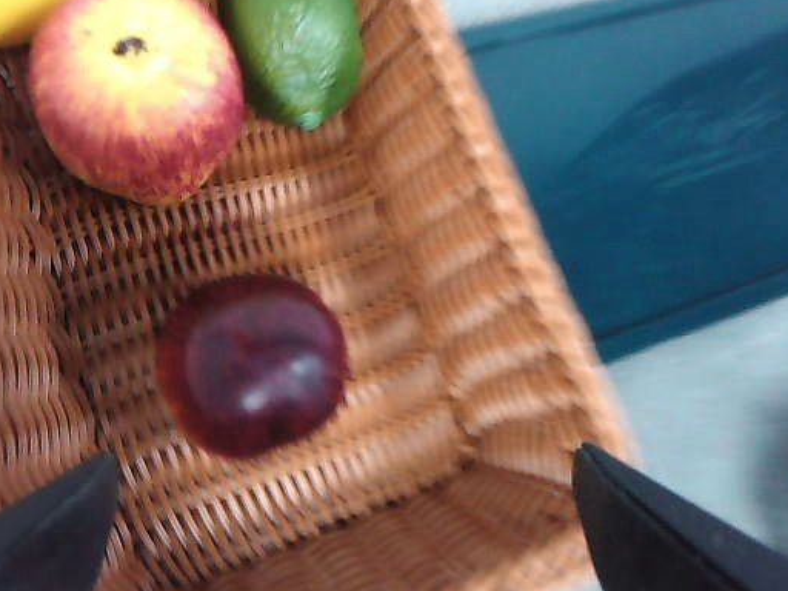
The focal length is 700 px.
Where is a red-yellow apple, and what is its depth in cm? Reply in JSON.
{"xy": [137, 85], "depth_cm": 21.4}
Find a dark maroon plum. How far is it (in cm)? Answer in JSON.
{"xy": [251, 363], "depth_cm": 20.8}
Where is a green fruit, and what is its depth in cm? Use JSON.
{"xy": [294, 22], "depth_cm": 24.5}
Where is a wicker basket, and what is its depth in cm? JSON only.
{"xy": [476, 391], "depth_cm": 26.4}
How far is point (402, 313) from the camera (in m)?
0.282
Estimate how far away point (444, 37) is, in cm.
25.4
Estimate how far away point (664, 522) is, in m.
0.093
